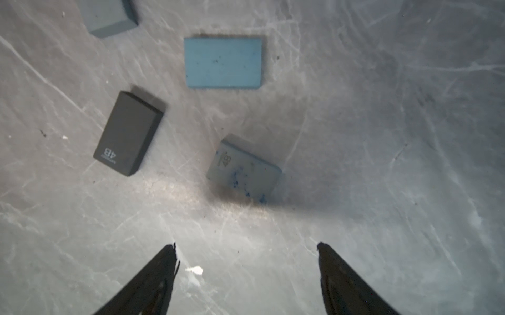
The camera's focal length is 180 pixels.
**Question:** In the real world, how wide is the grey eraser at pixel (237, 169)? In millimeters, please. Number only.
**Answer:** 24

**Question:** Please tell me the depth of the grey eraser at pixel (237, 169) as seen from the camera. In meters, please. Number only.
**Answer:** 0.114

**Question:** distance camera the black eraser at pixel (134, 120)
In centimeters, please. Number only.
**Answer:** 10.7

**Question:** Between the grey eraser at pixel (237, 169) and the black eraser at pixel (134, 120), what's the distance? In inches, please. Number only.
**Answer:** 2.7

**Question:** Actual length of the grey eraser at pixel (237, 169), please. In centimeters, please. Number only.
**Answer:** 4.3

